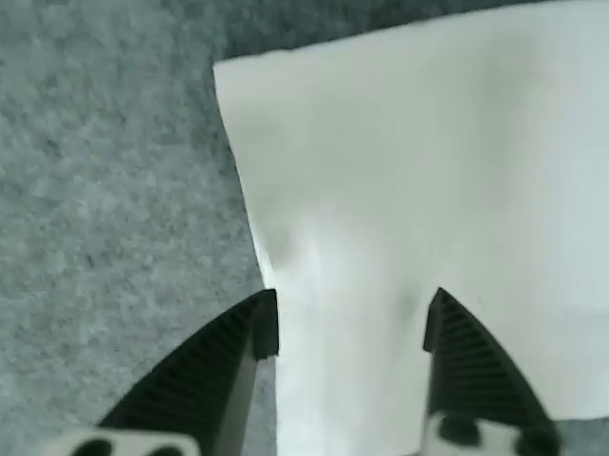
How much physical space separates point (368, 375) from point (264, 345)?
2.58 inches

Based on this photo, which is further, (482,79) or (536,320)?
(536,320)

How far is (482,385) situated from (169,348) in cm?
11.1

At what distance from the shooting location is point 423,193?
136 mm

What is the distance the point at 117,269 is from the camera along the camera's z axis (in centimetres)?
14.3

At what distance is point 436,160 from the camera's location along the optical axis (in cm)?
13.1

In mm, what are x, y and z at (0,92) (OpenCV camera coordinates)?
(-84, -38, 118)

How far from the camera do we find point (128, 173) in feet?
0.425

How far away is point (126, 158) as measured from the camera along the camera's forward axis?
0.418 ft

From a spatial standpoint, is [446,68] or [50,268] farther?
[50,268]

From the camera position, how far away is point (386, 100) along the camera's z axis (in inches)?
4.85

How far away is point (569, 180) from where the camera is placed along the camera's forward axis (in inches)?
5.39

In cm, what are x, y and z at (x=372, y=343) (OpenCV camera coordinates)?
(2.6, 4.2, 16.1)

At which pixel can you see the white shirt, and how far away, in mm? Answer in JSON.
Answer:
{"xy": [428, 171], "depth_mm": 133}

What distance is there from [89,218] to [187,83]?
53 millimetres

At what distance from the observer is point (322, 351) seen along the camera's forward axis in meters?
0.162

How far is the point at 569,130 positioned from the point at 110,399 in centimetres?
18.8
